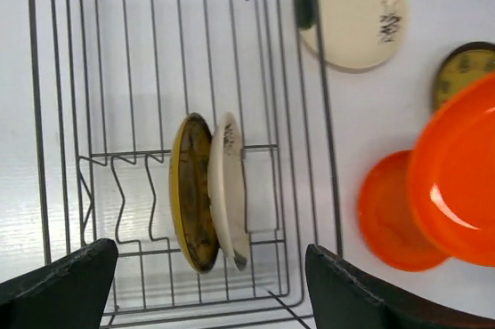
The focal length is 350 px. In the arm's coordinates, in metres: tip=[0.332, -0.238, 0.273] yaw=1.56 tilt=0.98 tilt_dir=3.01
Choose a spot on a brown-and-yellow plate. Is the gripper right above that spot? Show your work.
Brown-and-yellow plate: at (193, 225)
Spot straight below the gripper: (185, 246)
Error right in the picture ≈ 0.007 m
Error up in the picture ≈ 0.017 m
Picture right, in the arm's axes = (cos(yaw), sin(yaw)) = (cos(1.56), sin(1.56)) = (0.011, 1.000)
Picture up, in the arm's axes = (-sin(yaw), cos(yaw)) = (-1.000, 0.011)
Move = error right × picture right + error up × picture up = 0.007 × (0.011, 1.000) + 0.017 × (-1.000, 0.011) = (-0.017, 0.007) m
Goal = tip + move = (0.332, -0.238) + (-0.017, 0.007) = (0.315, -0.231) m
Length of the move = √((-0.017)² + 0.007²) = 0.018 m
Lined up (within 0.02 m)? 0.018 < 0.02, so yes
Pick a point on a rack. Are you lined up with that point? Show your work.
Rack: at (138, 61)
Spot straight below the gripper: (185, 246)
Error right in the picture ≈ -0.048 m
Error up in the picture ≈ 0.210 m
Picture right, in the arm's axes = (cos(yaw), sin(yaw)) = (cos(1.56), sin(1.56)) = (0.011, 1.000)
Picture up, in the arm's axes = (-sin(yaw), cos(yaw)) = (-1.000, 0.011)
Move = error right × picture right + error up × picture up = -0.048 × (0.011, 1.000) + 0.210 × (-1.000, 0.011) = (-0.211, -0.046) m
Goal = tip + move = (0.332, -0.238) + (-0.211, -0.046) = (0.121, -0.284) m
Length of the move = √((-0.211)² + (-0.046)²) = 0.216 m
Lined up (within 0.02 m)? 0.216 ≥ 0.02, so no
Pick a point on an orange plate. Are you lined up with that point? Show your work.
Orange plate: at (458, 161)
Spot straight below the gripper: (185, 246)
Error right in the picture ≈ 0.218 m
Error up in the picture ≈ 0.070 m
Picture right, in the arm's axes = (cos(yaw), sin(yaw)) = (cos(1.56), sin(1.56)) = (0.011, 1.000)
Picture up, in the arm's axes = (-sin(yaw), cos(yaw)) = (-1.000, 0.011)
Move = error right × picture right + error up × picture up = 0.218 × (0.011, 1.000) + 0.070 × (-1.000, 0.011) = (-0.068, 0.219) m
Goal = tip + move = (0.332, -0.238) + (-0.068, 0.219) = (0.264, -0.019) m
Length of the move = √((-0.068)² + 0.219²) = 0.229 m
Lined up (within 0.02 m)? 0.229 ≥ 0.02, so no
